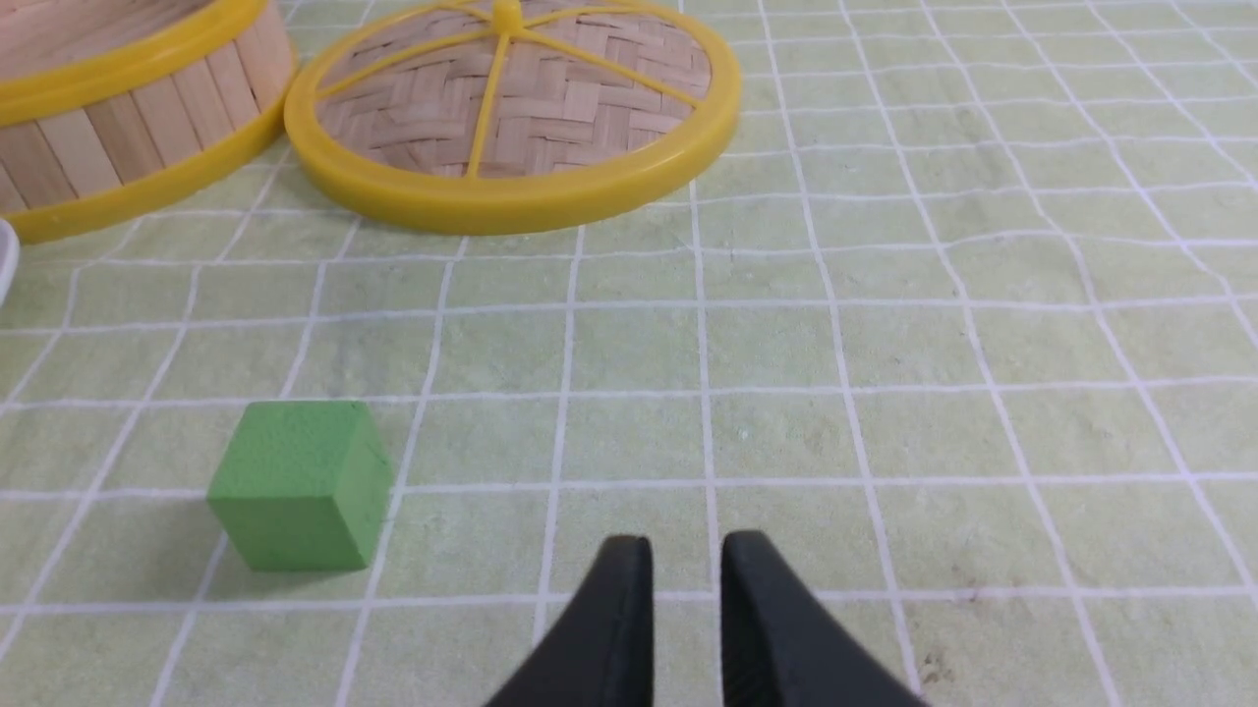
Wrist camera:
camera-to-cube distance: 9.4 inches
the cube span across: 2.0 inches
